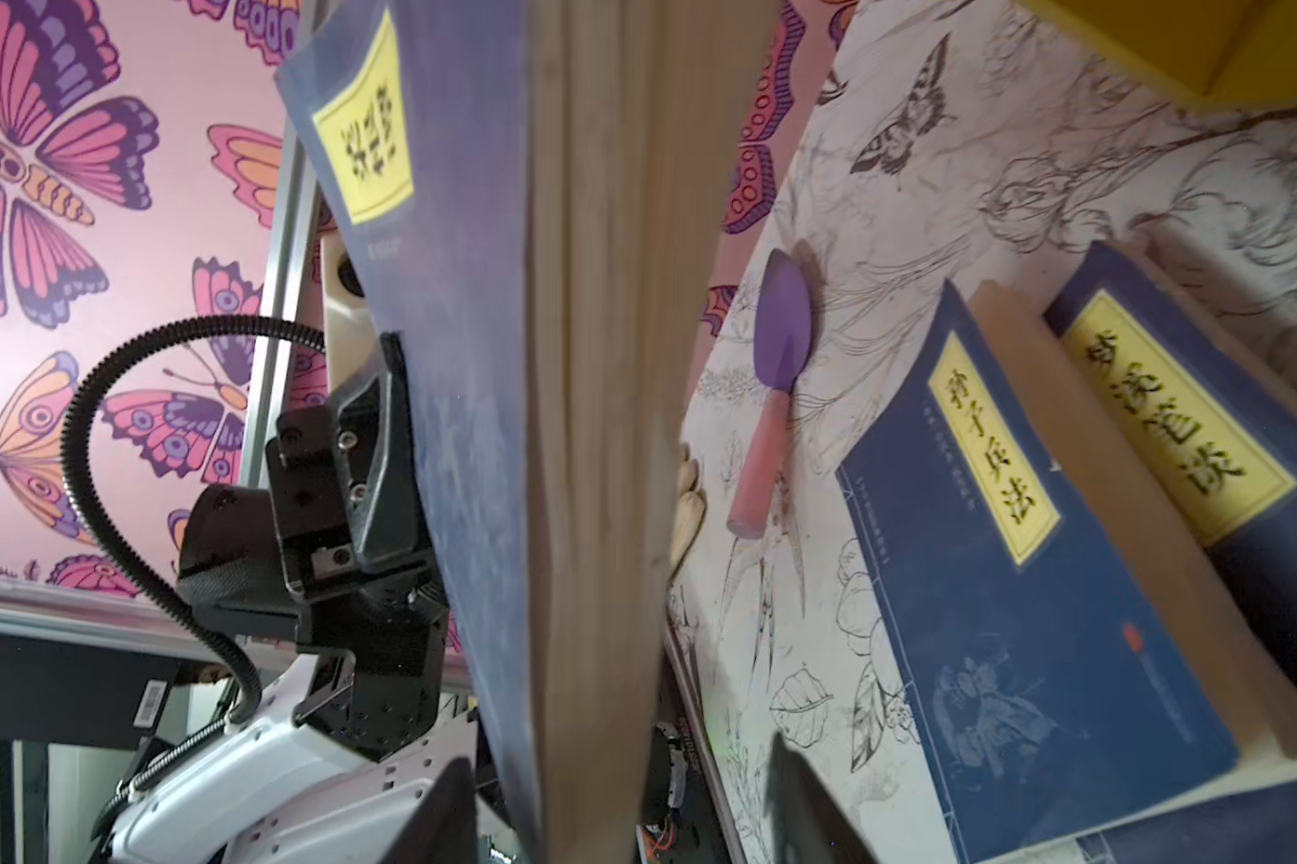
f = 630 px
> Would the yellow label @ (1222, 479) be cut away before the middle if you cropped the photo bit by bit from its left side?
no
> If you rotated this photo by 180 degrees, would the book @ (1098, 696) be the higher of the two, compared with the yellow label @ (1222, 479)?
yes
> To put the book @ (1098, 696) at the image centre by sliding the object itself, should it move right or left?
left
